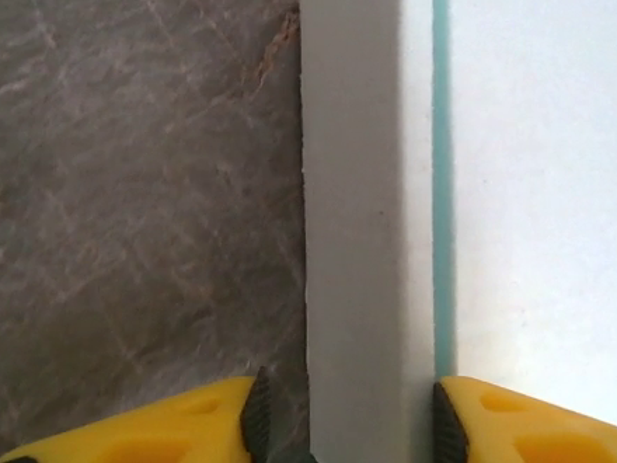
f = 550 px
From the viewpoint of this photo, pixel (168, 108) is 11 centimeters away.
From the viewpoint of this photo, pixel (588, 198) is 11 centimeters away.
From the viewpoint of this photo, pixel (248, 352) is 12 centimeters away.
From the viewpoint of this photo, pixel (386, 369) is 9 centimeters away.
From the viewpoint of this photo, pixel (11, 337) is 9 centimeters away.
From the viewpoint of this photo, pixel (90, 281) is 10 centimeters away.
